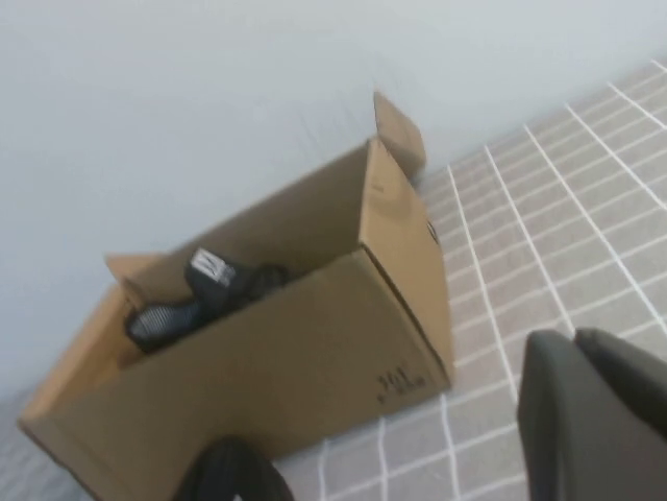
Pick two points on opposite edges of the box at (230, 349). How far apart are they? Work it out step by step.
Real size: about 36.0 cm
Edge pixels: (52, 455), (430, 232)
Apparent size = sqrt((430 - 52)^2 + (455 - 232)^2) = 439 px
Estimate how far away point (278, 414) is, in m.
0.460
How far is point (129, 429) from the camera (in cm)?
47.9
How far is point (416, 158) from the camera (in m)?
0.711
